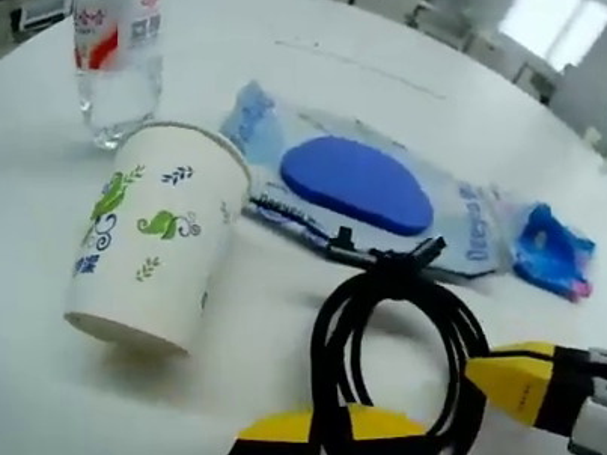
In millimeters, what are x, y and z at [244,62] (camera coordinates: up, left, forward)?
(188, 67, 324)

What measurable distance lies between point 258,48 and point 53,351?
38.5 centimetres

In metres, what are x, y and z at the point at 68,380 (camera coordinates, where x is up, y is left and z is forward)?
(-0.063, 0.108, 0.103)

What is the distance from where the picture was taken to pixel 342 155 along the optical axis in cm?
22.7

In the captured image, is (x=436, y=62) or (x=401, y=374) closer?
(x=401, y=374)

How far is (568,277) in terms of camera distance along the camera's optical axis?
23.3cm

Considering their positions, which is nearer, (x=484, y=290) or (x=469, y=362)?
(x=469, y=362)

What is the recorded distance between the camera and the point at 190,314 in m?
0.105

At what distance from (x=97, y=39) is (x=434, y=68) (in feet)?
1.945

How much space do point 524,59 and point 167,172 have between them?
3743 millimetres

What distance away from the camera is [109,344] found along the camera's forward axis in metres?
0.120

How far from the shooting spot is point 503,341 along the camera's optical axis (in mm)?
176

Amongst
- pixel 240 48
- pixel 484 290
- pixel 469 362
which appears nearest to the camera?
pixel 469 362

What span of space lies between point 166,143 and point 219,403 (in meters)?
0.109

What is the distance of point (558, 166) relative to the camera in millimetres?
466

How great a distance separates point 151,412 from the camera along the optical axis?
107mm

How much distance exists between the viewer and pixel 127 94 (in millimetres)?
168

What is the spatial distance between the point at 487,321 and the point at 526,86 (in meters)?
3.168

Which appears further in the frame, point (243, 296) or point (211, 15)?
point (211, 15)

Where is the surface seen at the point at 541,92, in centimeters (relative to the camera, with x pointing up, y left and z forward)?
(130.5, -206.9, 209.1)

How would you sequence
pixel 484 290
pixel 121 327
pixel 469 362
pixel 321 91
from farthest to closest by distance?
pixel 321 91 → pixel 484 290 → pixel 469 362 → pixel 121 327

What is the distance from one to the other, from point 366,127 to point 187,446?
254mm

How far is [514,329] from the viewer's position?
0.606 feet
